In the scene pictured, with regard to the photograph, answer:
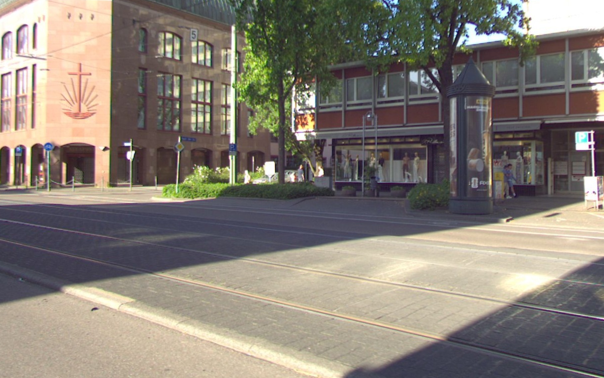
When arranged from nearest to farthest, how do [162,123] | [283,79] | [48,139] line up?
[283,79]
[48,139]
[162,123]

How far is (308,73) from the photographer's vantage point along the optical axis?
2783 cm

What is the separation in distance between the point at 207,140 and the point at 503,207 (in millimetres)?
37323

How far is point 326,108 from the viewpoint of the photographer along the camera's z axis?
3701cm

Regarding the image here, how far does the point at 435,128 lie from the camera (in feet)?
90.6

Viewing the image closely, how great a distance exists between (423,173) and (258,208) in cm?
1343

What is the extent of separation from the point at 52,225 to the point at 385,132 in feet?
66.9

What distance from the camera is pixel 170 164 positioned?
5191 centimetres

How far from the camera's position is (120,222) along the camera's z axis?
557 inches

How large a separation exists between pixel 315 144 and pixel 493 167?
25.0 meters

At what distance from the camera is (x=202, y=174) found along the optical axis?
4408 cm

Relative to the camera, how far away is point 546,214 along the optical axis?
17.3m

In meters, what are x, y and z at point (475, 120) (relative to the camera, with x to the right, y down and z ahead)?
(5.91, -2.27, 16.34)

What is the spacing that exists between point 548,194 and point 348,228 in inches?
777

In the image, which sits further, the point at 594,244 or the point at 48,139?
the point at 48,139

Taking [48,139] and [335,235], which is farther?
[48,139]

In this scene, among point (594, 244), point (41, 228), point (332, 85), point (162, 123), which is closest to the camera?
point (594, 244)

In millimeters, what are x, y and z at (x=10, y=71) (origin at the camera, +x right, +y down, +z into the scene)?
(-26890, -10689, 49000)

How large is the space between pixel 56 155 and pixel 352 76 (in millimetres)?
26525

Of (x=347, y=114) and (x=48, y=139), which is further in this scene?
(x=48, y=139)

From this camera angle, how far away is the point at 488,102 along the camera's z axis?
16451mm

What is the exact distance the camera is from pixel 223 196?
28.1m

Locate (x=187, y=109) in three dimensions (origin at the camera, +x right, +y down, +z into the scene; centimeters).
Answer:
(-1094, -753, 4939)
